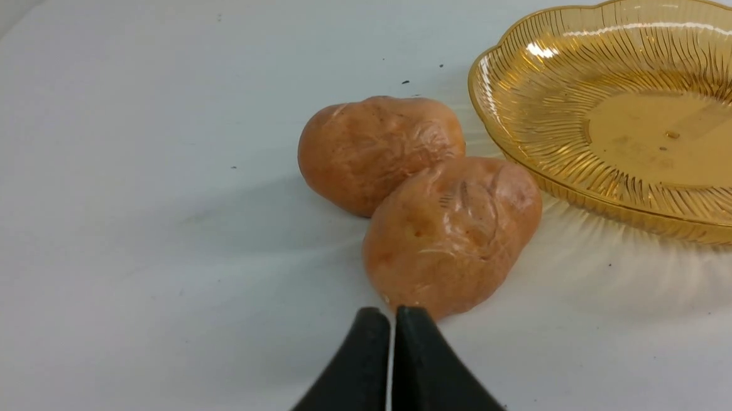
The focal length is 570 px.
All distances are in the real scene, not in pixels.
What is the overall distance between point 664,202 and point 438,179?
0.469ft

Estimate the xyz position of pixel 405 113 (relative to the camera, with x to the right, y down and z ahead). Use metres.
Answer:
(0.020, -0.047, 0.289)

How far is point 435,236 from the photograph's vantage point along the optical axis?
8.72 inches

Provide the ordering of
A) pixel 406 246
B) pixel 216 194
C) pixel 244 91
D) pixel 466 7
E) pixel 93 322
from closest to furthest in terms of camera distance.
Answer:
pixel 406 246
pixel 93 322
pixel 216 194
pixel 244 91
pixel 466 7

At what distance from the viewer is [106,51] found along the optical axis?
490 mm

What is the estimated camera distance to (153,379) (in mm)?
248

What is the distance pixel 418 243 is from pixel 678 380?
120 millimetres

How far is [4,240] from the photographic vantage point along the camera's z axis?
0.321 m

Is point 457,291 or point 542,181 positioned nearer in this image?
point 457,291

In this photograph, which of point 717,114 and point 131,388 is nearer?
point 131,388

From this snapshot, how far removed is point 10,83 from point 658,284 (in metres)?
0.481

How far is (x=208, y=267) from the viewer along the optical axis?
0.967 ft

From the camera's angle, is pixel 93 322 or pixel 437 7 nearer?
pixel 93 322

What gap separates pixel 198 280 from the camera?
0.947 ft

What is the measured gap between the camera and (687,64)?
388mm

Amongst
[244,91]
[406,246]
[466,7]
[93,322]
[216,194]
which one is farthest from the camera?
[466,7]

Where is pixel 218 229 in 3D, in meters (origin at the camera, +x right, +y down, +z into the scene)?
(-0.081, 0.014, 0.315)

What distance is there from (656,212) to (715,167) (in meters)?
0.101

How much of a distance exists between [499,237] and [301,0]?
1.309ft

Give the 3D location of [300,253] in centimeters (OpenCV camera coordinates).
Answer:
(-3.4, 2.5, 29.7)

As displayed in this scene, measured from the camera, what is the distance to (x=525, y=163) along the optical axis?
0.946 feet

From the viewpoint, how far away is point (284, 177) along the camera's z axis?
0.346 meters
